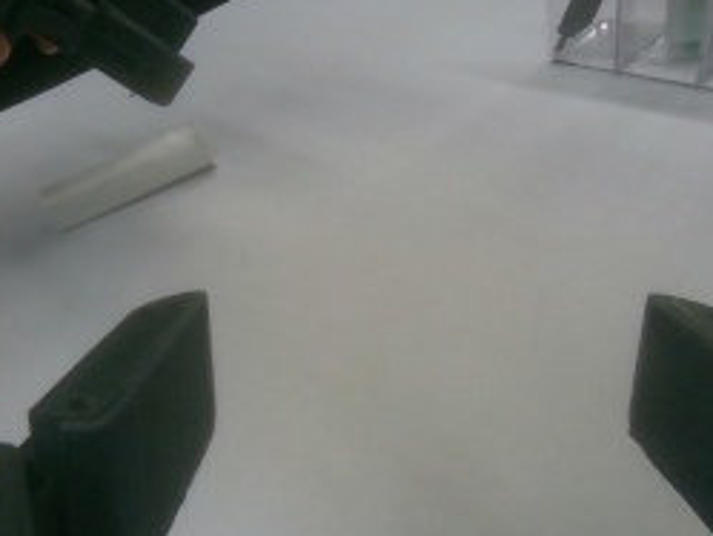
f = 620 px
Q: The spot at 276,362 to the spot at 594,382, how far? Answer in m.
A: Roughly 0.108 meters
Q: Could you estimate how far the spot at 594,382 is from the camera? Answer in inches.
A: Roughly 7.4 inches
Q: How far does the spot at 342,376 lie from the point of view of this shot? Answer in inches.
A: Roughly 8.3 inches
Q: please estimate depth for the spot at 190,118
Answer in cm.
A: Roughly 39.2 centimeters
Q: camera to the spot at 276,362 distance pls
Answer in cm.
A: Roughly 22.4 centimeters
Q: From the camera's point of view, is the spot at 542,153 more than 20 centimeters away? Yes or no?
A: Yes
